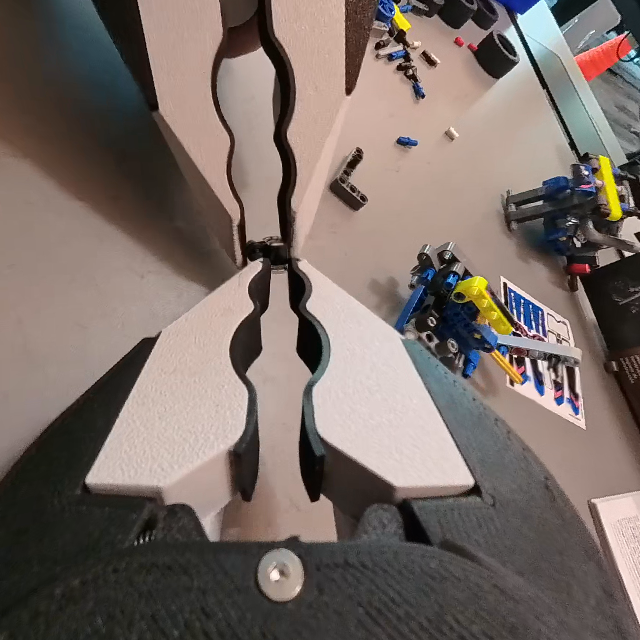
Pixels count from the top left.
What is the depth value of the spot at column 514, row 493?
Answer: 68 millimetres
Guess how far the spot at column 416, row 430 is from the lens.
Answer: 76 millimetres
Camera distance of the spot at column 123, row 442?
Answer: 68 millimetres
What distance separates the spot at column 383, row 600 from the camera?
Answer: 51 millimetres
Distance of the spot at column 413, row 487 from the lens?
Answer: 67 millimetres
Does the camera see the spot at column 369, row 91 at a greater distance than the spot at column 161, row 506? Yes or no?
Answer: yes
